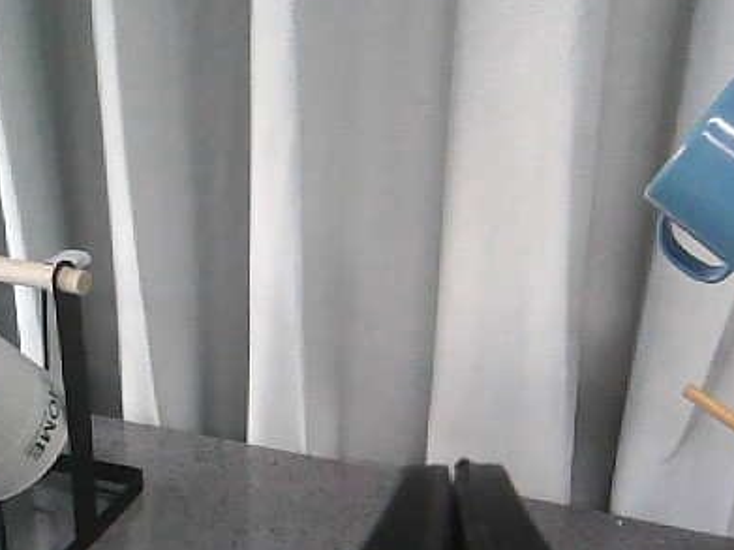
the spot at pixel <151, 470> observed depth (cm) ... 65.3
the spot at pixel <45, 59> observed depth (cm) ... 67.6
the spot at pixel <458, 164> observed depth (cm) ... 58.0
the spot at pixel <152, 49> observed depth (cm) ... 62.8
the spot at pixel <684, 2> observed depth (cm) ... 52.1
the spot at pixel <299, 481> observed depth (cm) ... 64.4
